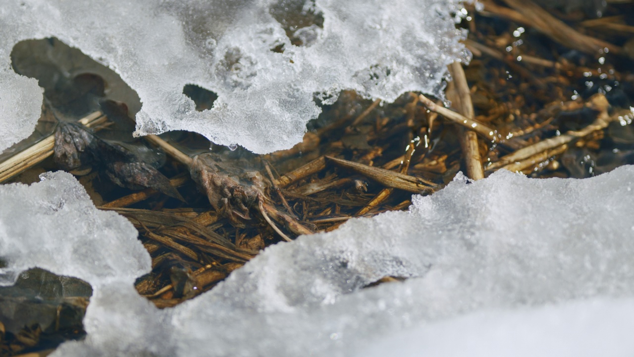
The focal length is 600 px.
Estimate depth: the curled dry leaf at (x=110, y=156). The depth is 244 millimetres.
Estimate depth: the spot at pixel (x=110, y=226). The depth is 214 millimetres.
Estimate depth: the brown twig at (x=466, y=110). The depth is 278 millimetres.
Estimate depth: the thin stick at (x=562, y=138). The depth is 277 millimetres.
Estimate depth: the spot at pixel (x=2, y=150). The depth is 243 millimetres.
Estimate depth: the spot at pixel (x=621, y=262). The depth is 202 millimetres.
